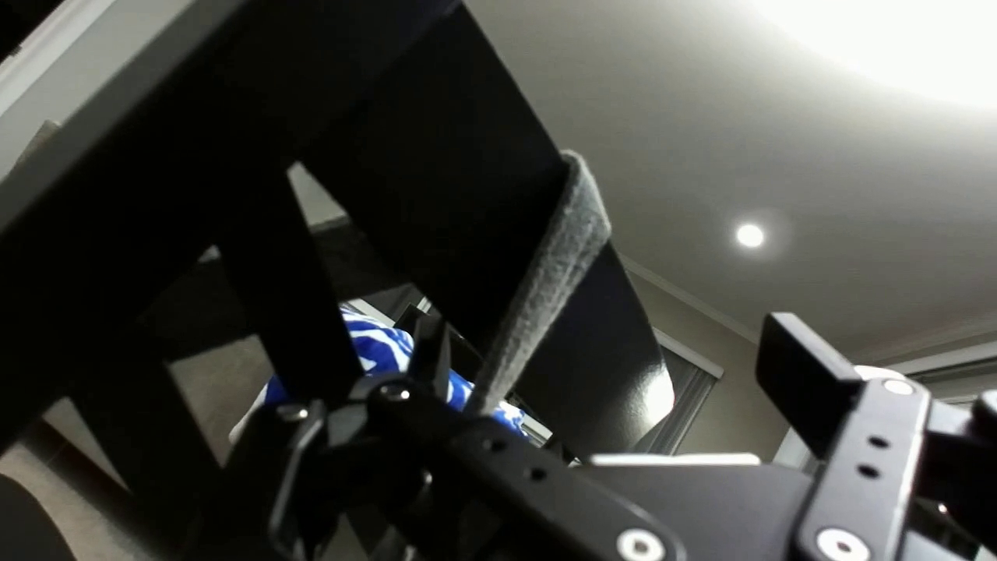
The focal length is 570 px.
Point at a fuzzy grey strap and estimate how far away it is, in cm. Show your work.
Pixel: (553, 273)
Endpoints: (512, 388), (592, 175)
Apparent size = √((592 - 512)² + (388 - 175)²) = 228 px
Real size ≈ 6.2 cm
Distance = focal length × real size / apparent size = 570 × 6.2 / 228 = 15.5 cm
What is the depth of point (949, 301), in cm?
287.8
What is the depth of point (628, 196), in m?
3.955
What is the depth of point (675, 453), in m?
4.255
